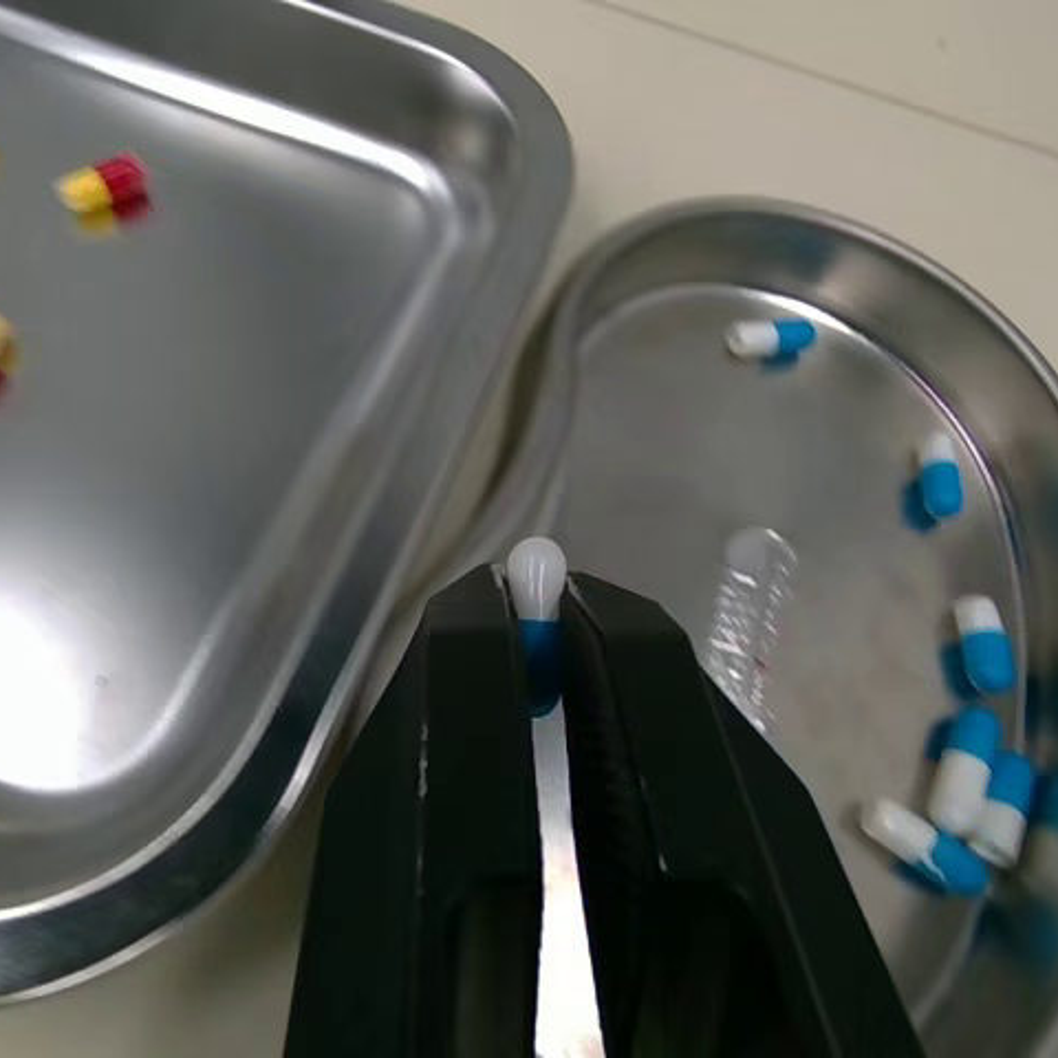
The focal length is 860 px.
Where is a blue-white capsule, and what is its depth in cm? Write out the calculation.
Location: (986, 649)
Edge pixels: (976, 596), (995, 694)
Size in the image = sqrt((995 - 976)**2 + (694 - 596)**2) = 100 px
Real size ~ 1.9 cm
Depth = focal length * real size / size in the image = 860 * 1.9 / 100 = 16.3 cm
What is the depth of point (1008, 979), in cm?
12.5
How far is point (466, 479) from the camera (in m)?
0.150
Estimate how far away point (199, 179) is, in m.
0.198
